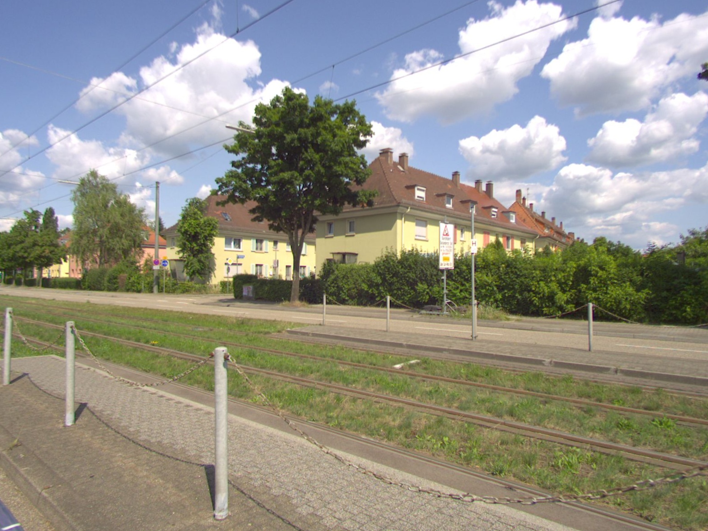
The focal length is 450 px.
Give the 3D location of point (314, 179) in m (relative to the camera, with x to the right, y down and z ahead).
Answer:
(-2.10, -4.40, 23.56)

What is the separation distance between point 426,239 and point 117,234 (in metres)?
43.2

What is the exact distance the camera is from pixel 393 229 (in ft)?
102

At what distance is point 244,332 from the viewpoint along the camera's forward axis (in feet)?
43.1

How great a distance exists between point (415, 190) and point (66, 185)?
1141 inches

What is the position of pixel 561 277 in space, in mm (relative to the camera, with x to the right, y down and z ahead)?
(8515, 453, 19024)

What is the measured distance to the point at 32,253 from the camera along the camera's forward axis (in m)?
67.6

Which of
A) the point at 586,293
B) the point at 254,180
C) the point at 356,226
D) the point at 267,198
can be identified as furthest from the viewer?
the point at 356,226

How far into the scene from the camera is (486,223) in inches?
1620

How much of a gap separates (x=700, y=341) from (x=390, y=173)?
2495cm

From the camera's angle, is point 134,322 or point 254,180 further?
point 254,180

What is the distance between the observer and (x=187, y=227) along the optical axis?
41.6 m

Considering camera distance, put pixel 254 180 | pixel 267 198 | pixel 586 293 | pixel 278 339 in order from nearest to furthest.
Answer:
pixel 278 339 < pixel 586 293 < pixel 267 198 < pixel 254 180

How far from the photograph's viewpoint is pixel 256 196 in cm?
2489

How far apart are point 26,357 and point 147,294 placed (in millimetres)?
39089

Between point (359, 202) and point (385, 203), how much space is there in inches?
244

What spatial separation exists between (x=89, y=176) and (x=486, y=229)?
162 ft

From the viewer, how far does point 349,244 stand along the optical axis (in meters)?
33.9

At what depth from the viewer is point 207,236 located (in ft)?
141

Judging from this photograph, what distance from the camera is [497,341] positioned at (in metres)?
12.1

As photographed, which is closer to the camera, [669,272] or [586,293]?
[669,272]

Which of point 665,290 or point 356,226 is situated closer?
point 665,290

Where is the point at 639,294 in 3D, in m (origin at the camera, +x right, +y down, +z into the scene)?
(10.65, 1.06, 17.42)
